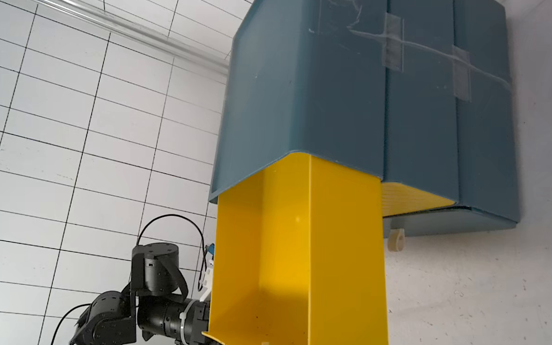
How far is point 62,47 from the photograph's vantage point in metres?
0.74

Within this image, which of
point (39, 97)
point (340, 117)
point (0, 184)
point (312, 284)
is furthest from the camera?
point (39, 97)

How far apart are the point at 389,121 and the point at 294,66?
78 mm

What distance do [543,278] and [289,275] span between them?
0.20 metres

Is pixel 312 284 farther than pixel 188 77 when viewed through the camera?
No

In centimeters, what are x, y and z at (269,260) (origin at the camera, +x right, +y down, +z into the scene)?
(-0.9, 9.2, 34.5)

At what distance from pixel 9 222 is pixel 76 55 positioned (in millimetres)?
406

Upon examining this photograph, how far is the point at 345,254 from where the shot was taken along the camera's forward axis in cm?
19.4

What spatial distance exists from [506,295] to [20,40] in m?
0.98

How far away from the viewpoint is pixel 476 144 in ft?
0.92

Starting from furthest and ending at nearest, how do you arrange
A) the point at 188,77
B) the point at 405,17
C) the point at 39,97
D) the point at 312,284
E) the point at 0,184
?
the point at 188,77 > the point at 39,97 > the point at 0,184 > the point at 405,17 > the point at 312,284

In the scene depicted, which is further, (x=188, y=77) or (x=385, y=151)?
(x=188, y=77)

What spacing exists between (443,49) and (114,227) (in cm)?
73.4

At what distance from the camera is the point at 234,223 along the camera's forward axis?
0.36 meters

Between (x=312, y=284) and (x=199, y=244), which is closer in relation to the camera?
(x=312, y=284)

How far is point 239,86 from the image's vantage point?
1.128 ft

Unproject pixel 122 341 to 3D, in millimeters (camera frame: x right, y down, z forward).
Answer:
(-223, 229, 415)

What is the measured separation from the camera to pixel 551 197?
0.926 ft

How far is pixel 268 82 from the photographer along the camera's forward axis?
0.872 feet

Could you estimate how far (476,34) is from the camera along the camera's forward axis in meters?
0.32

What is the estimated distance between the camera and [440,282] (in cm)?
34.0

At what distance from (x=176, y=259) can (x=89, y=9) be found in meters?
0.66

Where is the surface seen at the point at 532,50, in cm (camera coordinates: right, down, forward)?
(23.1, -10.2, 32.9)
